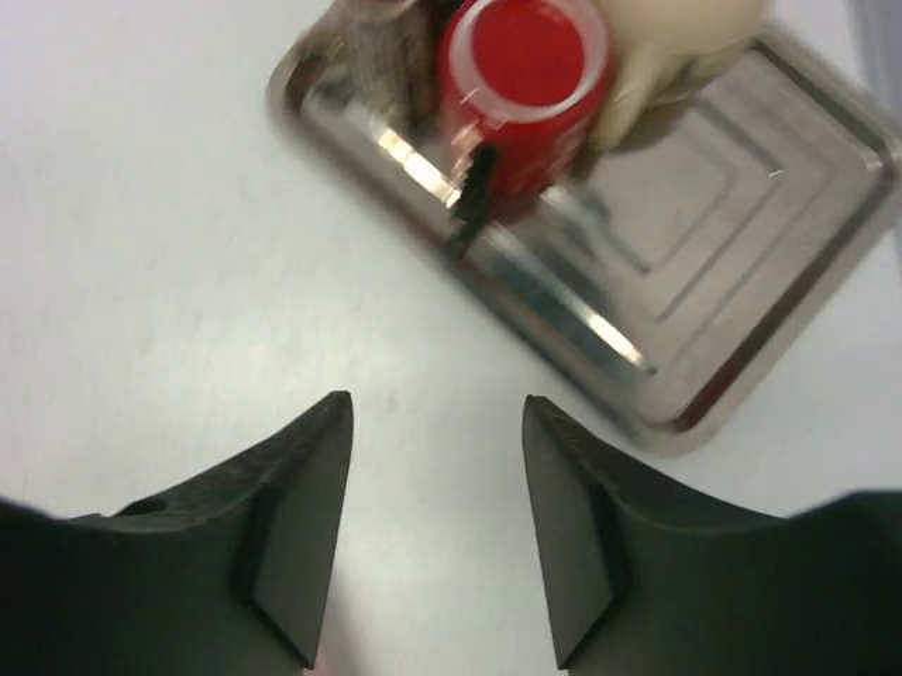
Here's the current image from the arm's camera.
the mug near (524, 64) side relative to gripper (left/right): Right
jaw tip to the metal tray near (665, 273) distance: 0.244 metres
approach-axis distance from the fingertips to the mug near (524, 64): 0.191 metres
